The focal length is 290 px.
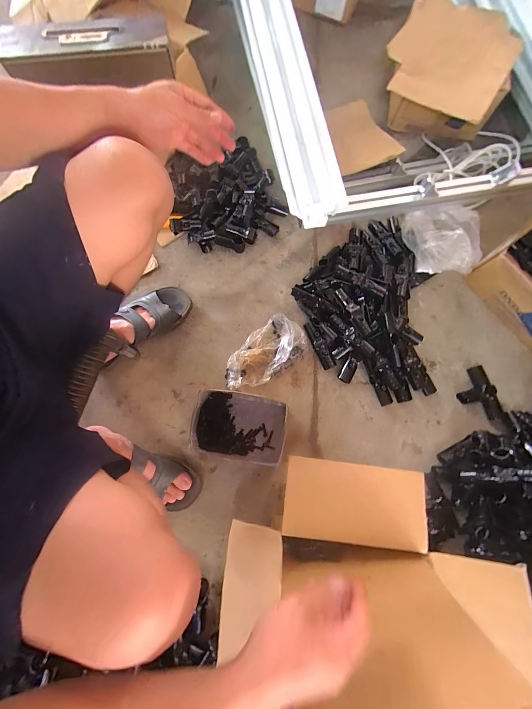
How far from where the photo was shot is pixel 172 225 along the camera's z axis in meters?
0.786

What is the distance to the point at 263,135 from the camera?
0.980m

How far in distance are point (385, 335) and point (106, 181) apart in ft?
1.996

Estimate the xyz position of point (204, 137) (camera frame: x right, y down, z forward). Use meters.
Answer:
(-0.107, -0.376, 0.495)

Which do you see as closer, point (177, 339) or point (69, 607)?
point (69, 607)

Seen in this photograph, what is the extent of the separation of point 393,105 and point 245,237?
61.7cm

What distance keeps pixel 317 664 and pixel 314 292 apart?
64.5 centimetres

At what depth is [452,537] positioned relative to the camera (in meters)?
0.623

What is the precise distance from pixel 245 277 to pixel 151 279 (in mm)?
254

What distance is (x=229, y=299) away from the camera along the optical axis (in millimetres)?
765

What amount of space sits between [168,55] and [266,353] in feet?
2.737

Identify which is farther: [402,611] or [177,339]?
[177,339]

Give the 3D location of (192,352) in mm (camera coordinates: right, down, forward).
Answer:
(-186, -6, 729)

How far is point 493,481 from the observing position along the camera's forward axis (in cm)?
61.5

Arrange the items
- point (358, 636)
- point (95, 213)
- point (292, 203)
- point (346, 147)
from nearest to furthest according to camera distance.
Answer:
point (358, 636) < point (95, 213) < point (292, 203) < point (346, 147)

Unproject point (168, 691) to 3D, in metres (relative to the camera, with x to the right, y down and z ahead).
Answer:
(-0.085, 0.296, 0.252)

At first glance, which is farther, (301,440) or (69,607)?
(301,440)

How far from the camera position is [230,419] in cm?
68.4

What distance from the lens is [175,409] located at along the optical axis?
0.692 metres

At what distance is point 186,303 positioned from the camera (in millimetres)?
734

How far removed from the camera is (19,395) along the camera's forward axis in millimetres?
387

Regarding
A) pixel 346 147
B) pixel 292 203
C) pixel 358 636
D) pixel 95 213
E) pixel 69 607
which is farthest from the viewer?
pixel 346 147

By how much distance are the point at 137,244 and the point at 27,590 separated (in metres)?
0.416
